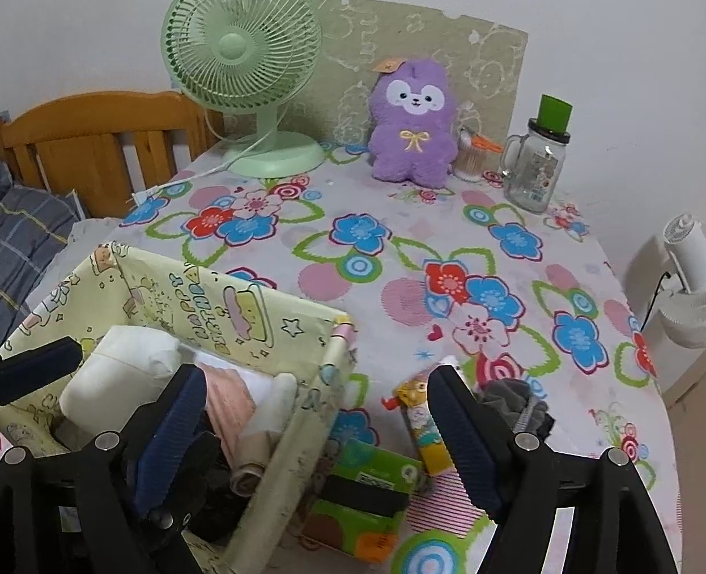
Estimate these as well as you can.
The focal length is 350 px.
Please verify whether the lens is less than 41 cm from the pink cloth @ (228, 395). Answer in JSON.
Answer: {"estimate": true}
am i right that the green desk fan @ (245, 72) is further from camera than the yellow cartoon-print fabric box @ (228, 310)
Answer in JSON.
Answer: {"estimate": true}
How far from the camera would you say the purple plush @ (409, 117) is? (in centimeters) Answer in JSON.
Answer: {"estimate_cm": 47.3}
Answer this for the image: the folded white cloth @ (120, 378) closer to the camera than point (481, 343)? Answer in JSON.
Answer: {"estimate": true}
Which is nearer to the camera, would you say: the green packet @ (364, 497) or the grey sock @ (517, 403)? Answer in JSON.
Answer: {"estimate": "green packet"}
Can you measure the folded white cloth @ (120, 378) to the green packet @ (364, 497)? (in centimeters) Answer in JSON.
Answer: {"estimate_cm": 17.2}
